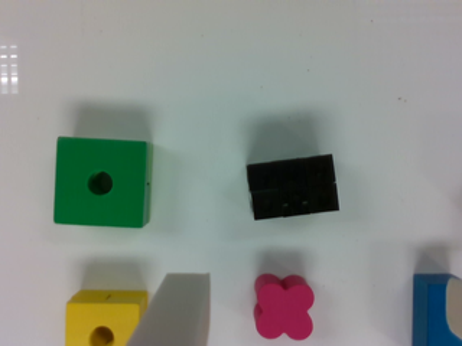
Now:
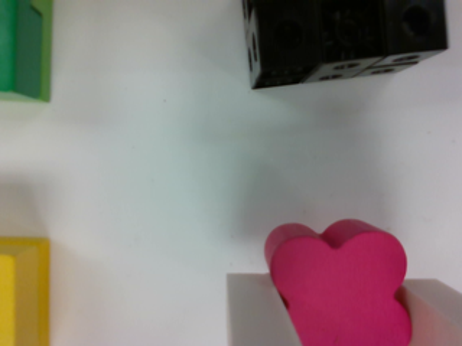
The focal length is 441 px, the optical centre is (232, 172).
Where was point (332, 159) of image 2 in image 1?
[293, 249]
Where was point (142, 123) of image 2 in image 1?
[195, 231]
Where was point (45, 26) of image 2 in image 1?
[149, 187]
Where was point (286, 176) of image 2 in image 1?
[269, 258]
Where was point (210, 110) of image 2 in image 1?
[230, 224]
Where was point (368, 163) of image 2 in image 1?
[312, 251]
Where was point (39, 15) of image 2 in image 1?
[148, 184]
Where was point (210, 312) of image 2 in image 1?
[230, 329]
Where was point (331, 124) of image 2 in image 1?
[292, 231]
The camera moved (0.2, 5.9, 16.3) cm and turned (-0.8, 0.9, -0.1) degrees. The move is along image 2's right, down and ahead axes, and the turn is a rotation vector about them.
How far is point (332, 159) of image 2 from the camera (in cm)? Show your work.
In image 1: (293, 249)
Lens distortion: small
With the camera's turn undone = (293, 249) rotated by (0.8, -0.9, 0.1) degrees = (286, 243)
Disparity in y = 243 - 159 = 84 px
Pixels from centre = 243 - 172 = 71 px
Depth = (focal length * move down - pixels from centre * move ahead) / disparity = (441 * 5.9 - 71 * 16.3) / 84 = (2601.9 - 1157.3) / 84 = 1444.6 / 84 = 17.2 cm
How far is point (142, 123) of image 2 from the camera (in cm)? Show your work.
In image 1: (195, 231)
Lens distortion: small
With the camera's turn undone = (195, 231) rotated by (0.8, -0.9, 0.1) degrees = (188, 225)
Disparity in y = 225 - 123 = 102 px
Pixels from centre = 225 - 172 = 53 px
Depth = (focal length * move down - pixels from centre * move ahead) / disparity = (441 * 5.9 - 53 * 16.3) / 102 = (2601.9 - 863.9) / 102 = 1738 / 102 = 17.0 cm
